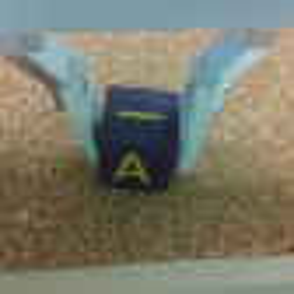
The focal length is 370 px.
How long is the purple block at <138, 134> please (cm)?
Looks like 4.7 cm.
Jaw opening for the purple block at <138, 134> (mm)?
33 mm or so.
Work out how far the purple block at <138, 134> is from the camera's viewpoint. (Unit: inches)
6.3 in, roughly.
